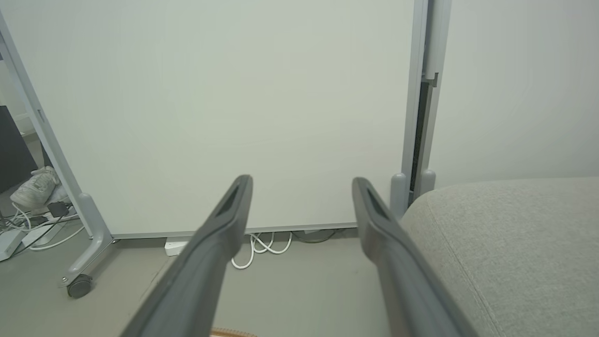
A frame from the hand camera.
(1) Straight-line distance, the spot at [450, 60] to the spot at [420, 78]?
A) 73 mm B) 36 mm
Solution: A)
(2) How far is the spot at [420, 78] from me, looking through this camera?
A) 580 mm B) 316 mm
Solution: A)
(3) Estimate the distance that separates the spot at [579, 29] and the spot at [89, 108].
A) 2212 mm B) 333 mm C) 1177 mm D) 626 mm
Solution: C)
(4) Give an estimate of the distance between the spot at [389, 100] and the spot at [353, 104].
A) 39 mm B) 58 mm C) 87 mm
Solution: C)
(5) If I'm looking through this camera, how far away is the spot at [389, 100]?
A) 290 mm B) 603 mm C) 140 mm D) 67 mm
Solution: B)
(6) Could you estimate how far the spot at [89, 108] is from the camera?
A) 647 mm B) 973 mm
Solution: A)
(7) is the camera less than 1100 mm away from the spot at [358, 160]
A) Yes B) No
Solution: A)
